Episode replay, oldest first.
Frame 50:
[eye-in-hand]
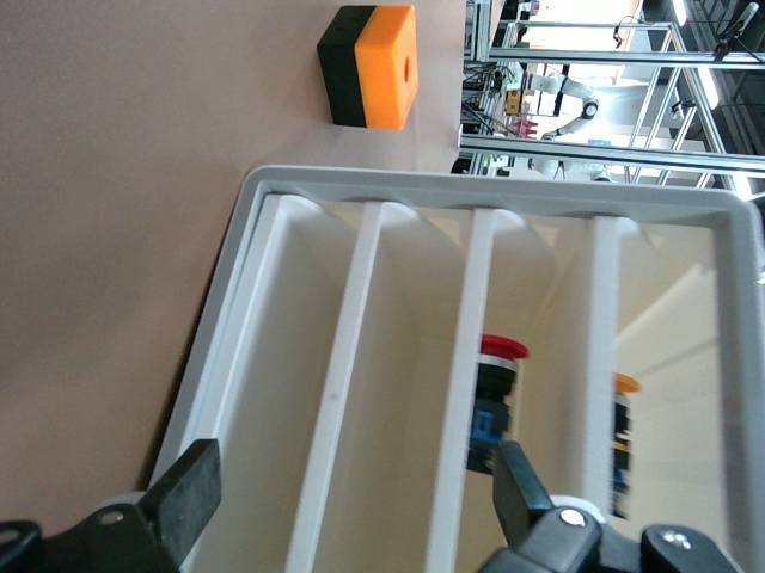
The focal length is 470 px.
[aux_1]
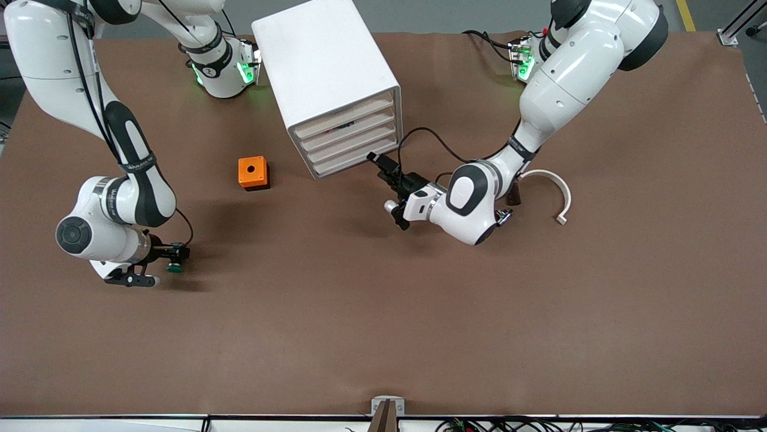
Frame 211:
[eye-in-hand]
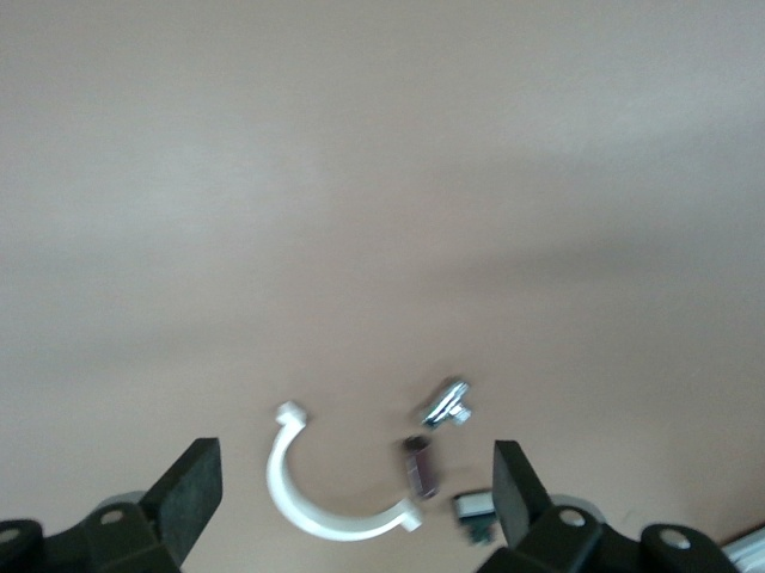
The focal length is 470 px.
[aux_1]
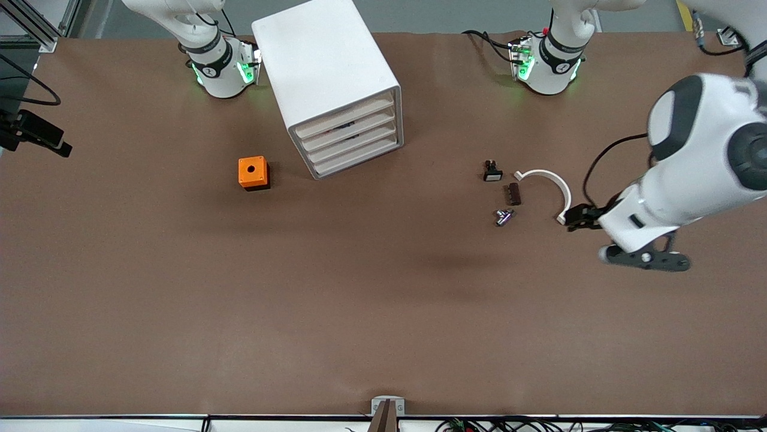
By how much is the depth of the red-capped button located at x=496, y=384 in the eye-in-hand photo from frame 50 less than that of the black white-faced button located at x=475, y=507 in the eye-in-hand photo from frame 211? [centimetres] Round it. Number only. 24
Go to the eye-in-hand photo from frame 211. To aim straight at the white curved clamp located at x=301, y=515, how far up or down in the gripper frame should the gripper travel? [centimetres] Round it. down by 21
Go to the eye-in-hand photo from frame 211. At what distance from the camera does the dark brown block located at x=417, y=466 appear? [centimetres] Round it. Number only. 49
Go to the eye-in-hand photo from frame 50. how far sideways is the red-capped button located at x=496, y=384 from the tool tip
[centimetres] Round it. right by 7
